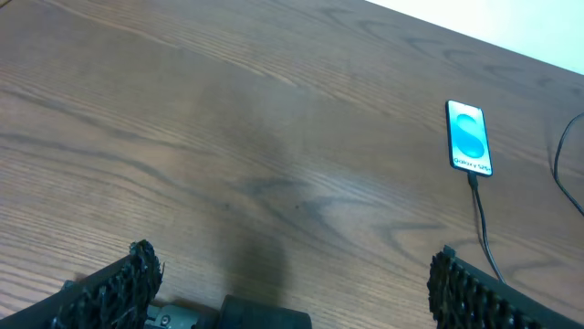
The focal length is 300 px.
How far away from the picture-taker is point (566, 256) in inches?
18.32

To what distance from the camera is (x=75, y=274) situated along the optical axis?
0.334 m

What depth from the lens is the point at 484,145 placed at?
540mm

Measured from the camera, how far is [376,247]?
41.6 centimetres

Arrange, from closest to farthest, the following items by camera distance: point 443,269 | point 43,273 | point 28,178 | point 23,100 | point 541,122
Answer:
1. point 443,269
2. point 43,273
3. point 28,178
4. point 23,100
5. point 541,122

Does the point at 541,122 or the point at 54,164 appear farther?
the point at 541,122

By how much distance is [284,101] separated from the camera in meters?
0.512

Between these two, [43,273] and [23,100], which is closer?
[43,273]

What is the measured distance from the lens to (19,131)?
40.1 cm

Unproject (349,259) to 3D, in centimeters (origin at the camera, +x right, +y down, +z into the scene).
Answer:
(7.3, 12.7, 40.1)

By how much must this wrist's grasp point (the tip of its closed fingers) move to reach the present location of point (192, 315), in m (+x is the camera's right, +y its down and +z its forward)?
(-0.112, 0.132, 0.229)

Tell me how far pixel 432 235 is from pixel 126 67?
55.3 centimetres

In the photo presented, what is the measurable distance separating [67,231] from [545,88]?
37.35 inches

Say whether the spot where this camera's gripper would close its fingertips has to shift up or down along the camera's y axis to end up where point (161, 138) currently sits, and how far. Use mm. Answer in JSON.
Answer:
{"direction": "up", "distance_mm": 72}

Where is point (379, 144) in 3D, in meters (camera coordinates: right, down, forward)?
(0.143, -0.034, 0.505)

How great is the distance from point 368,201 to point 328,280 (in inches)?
5.24

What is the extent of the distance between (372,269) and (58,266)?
1.251ft

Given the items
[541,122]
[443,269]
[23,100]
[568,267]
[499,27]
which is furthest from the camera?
[499,27]

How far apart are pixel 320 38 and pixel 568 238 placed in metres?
0.566

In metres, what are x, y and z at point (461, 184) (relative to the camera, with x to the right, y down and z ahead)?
(0.279, 0.033, 0.497)

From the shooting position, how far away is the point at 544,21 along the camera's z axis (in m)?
0.669

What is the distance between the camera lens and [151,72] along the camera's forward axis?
0.490m

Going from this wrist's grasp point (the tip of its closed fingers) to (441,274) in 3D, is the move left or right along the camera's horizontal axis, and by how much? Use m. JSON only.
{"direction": "right", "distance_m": 0.048}

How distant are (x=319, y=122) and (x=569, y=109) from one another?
0.593m

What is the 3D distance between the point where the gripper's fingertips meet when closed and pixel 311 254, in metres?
0.312

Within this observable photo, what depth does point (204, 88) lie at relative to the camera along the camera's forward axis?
495 millimetres

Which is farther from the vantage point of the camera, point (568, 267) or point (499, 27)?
point (499, 27)
